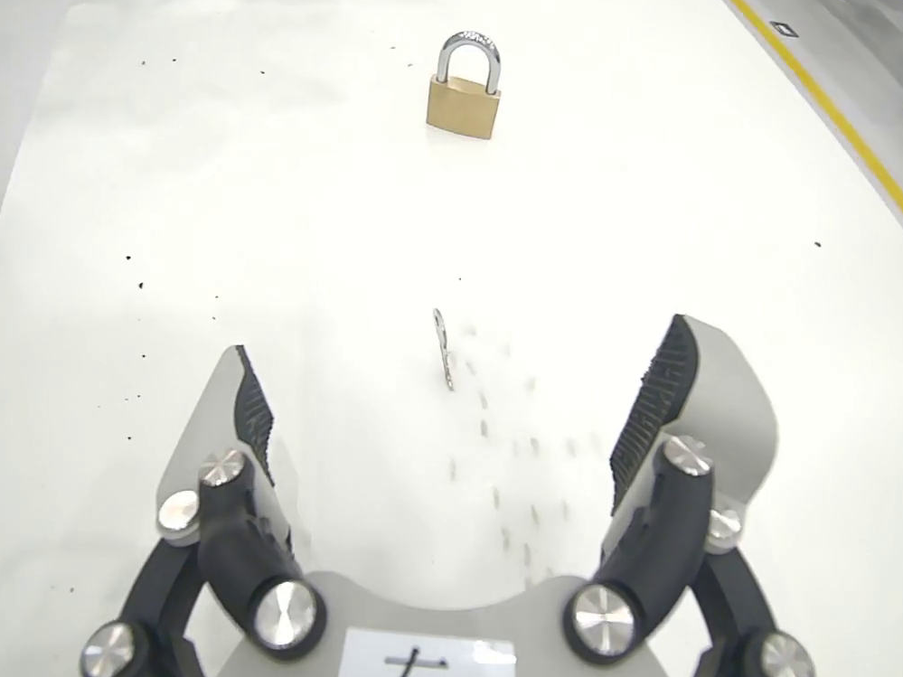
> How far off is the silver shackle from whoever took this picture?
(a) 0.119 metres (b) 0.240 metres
b
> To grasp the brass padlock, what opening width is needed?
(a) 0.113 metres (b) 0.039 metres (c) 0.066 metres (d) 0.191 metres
b
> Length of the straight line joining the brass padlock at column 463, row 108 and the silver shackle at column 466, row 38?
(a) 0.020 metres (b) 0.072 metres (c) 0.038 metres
c
